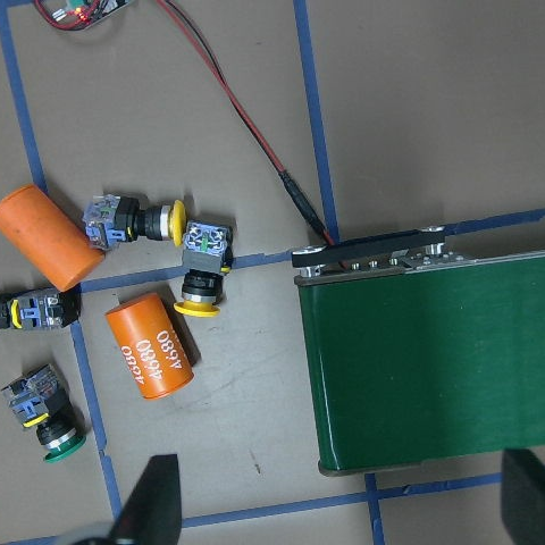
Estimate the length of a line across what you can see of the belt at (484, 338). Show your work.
Physical span ≈ 15.0 cm
Edges: (476, 260), (497, 450)
Apparent span = sqrt((497 - 476)^2 + (450 - 260)^2) = 191 px
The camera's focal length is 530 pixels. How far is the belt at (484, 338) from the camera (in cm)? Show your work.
Distance from the camera = focal length * physical span / apparent span = 530 * 15.0 / 191 = 41.6 cm
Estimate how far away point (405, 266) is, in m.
0.395
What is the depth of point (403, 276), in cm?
38.8
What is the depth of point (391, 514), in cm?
49.8
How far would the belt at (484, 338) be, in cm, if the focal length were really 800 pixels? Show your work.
Distance from the camera = focal length * physical span / apparent span = 800 * 15.0 / 191 = 62.8 cm
